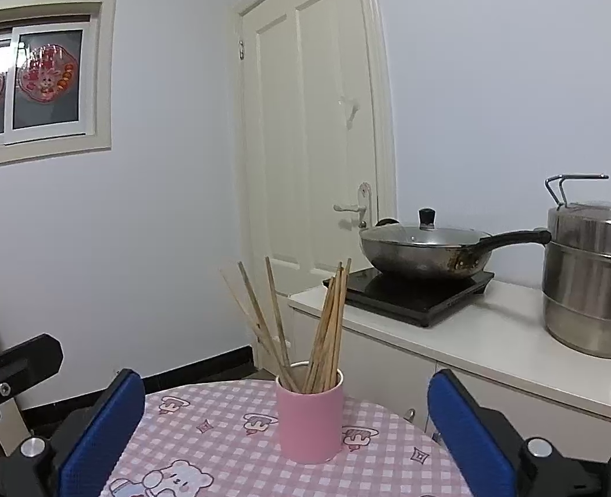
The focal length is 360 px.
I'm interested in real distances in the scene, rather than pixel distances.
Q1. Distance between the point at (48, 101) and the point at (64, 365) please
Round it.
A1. roughly 128 centimetres

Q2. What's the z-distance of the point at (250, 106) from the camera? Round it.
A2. roughly 172 centimetres

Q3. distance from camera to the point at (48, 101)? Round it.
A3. roughly 129 centimetres

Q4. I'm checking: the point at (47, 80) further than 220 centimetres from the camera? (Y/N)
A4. N

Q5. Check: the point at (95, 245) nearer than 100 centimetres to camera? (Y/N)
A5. N

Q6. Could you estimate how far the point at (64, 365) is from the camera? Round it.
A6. roughly 137 centimetres

